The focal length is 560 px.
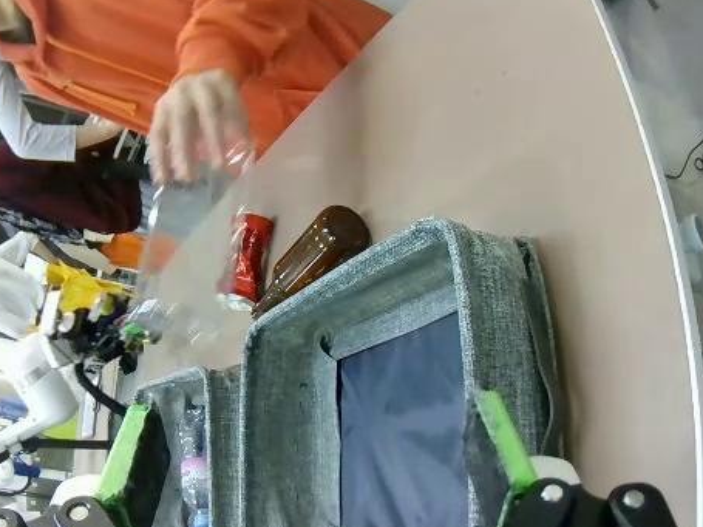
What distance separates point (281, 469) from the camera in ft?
1.644

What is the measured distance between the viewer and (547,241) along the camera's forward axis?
0.358 metres

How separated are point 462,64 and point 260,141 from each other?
456 mm

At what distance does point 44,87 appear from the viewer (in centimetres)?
74.4

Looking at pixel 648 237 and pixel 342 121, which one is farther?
pixel 342 121

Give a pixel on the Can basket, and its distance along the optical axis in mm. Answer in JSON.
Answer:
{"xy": [484, 269], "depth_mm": 310}

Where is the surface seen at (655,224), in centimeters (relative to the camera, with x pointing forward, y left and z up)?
(29.1, -17.6, 2.2)

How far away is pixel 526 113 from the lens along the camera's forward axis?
1.301ft

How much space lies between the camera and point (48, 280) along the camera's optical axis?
2396 mm

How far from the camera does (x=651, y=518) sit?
0.284 feet

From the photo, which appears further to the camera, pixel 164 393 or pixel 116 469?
pixel 164 393

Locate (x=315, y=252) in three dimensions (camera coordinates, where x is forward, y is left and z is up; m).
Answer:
(0.535, 0.034, 0.010)

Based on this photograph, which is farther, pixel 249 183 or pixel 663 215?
pixel 249 183

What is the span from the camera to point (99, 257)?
8.681 ft

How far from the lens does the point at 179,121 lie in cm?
47.8

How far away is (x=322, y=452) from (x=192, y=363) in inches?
19.41

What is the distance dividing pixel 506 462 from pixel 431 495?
1.010ft

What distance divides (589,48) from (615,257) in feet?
0.498
